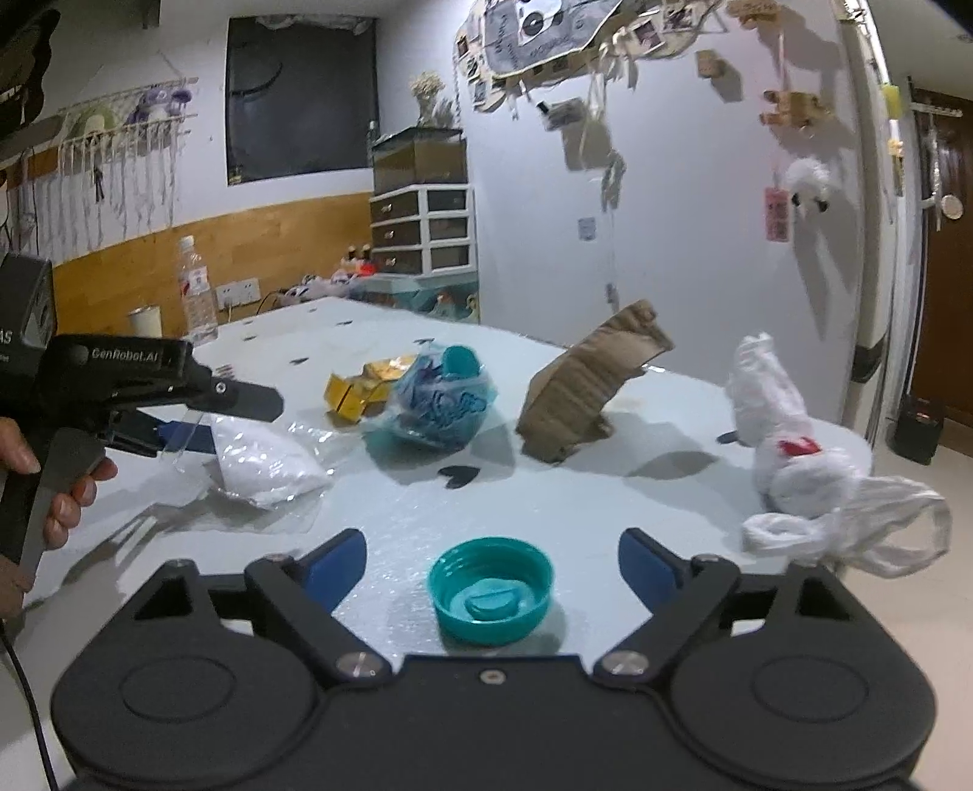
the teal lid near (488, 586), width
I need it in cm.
approximately 4.7 centimetres

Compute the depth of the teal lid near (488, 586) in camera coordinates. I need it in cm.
approximately 17.9 centimetres

